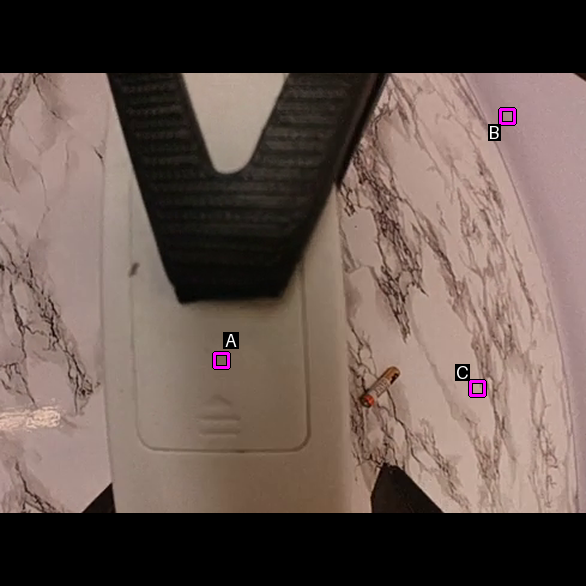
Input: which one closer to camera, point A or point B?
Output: point A
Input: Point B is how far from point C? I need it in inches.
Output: about 17.6 inches
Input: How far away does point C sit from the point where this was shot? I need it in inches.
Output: about 15.7 inches
